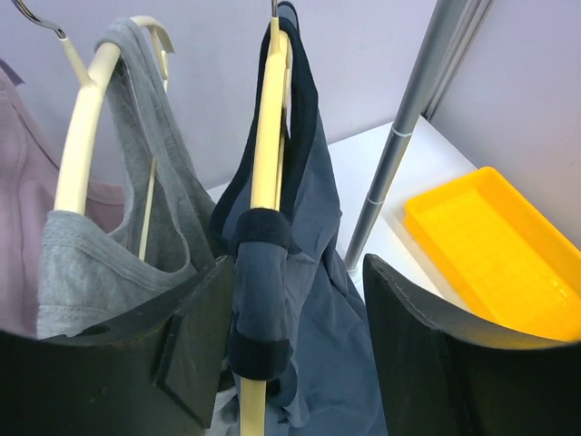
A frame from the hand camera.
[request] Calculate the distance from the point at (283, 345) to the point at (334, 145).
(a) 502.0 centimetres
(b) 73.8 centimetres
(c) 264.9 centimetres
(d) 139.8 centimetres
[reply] (b)
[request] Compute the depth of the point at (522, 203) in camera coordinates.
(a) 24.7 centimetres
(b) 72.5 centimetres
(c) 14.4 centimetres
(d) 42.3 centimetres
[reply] (b)
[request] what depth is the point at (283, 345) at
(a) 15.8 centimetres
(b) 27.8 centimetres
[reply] (a)
